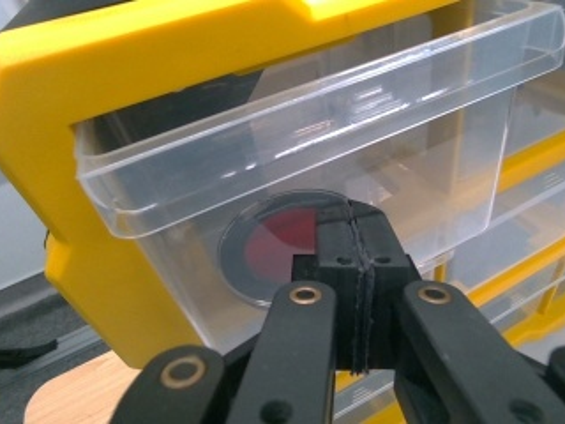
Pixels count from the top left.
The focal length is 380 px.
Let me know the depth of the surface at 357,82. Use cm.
9.6 cm or so.
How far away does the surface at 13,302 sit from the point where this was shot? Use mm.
Around 1361 mm.
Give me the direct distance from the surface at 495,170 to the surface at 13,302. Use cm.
About 160.8 cm apart.
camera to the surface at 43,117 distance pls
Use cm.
Close to 8.0 cm.
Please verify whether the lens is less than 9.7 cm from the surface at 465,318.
yep
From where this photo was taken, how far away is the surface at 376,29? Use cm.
About 10.7 cm.
